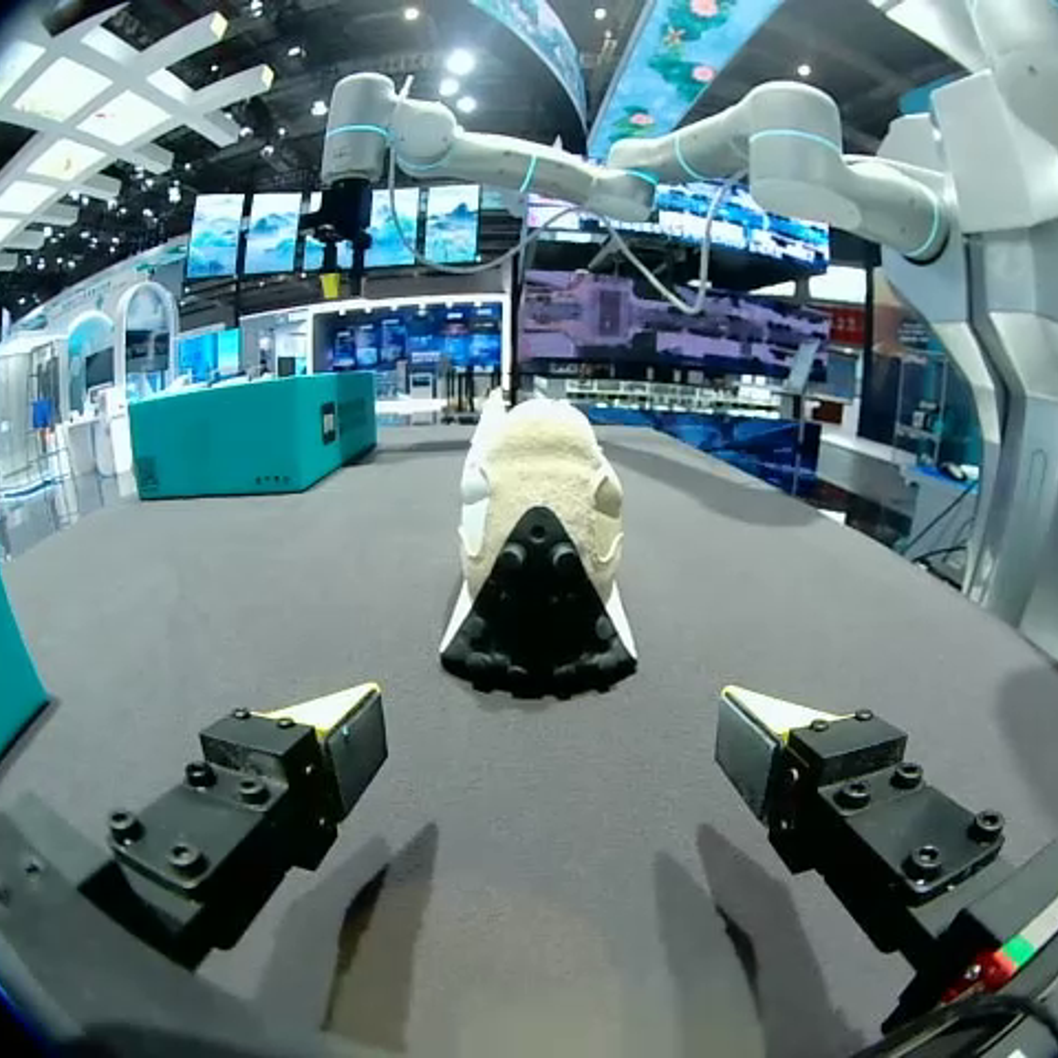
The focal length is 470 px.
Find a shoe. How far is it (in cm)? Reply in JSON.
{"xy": [536, 627], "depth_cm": 18.6}
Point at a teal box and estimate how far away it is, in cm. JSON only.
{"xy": [272, 435], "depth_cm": 46.0}
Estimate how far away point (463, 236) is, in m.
4.595
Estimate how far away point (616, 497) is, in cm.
20.5
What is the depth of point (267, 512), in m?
0.423
